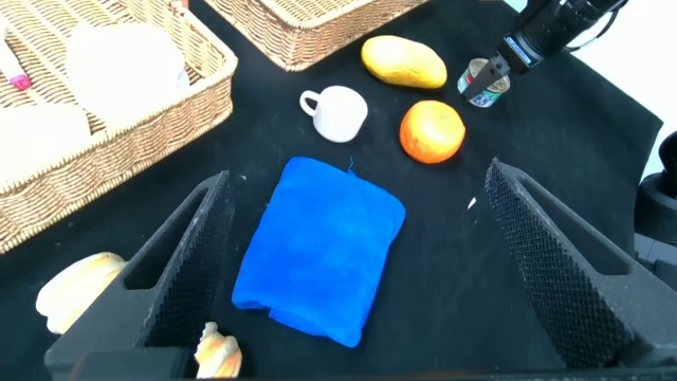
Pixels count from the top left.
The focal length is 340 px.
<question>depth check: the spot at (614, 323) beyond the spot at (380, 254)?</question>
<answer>No.</answer>
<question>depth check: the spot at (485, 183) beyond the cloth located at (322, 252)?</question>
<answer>Yes.</answer>
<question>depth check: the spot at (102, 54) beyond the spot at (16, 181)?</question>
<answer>Yes.</answer>
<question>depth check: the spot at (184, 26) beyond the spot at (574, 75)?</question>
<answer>No.</answer>
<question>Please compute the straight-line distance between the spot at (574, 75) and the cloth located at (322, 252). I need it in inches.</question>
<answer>24.7 in.</answer>
